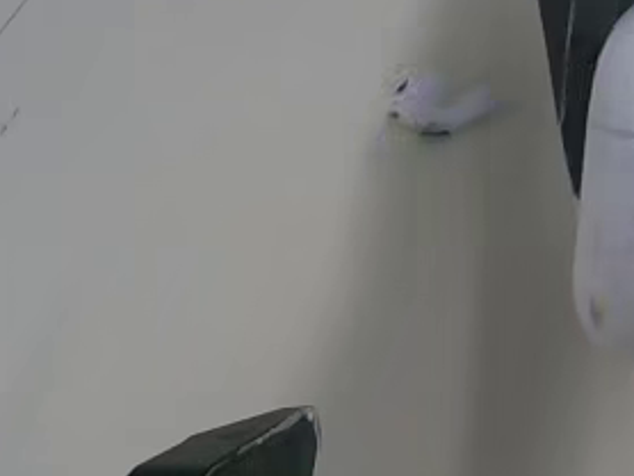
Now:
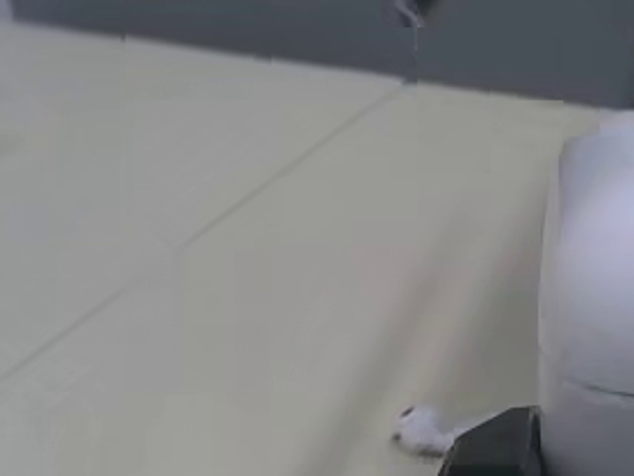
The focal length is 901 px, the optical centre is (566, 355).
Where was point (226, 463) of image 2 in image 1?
[223, 165]
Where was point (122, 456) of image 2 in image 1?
[111, 169]
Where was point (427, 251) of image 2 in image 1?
out of view
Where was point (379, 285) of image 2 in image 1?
out of view
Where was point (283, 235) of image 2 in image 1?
out of view
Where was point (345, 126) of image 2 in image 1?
out of view
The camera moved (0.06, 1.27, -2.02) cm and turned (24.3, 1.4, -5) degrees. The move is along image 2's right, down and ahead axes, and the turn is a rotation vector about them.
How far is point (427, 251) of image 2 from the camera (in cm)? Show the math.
Same point in image 1: out of view, so can't triangulate
Depth by eye ≈ 39.8 cm
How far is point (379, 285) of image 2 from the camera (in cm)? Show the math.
Same point in image 1: out of view, so can't triangulate
Depth by eye ≈ 36.7 cm
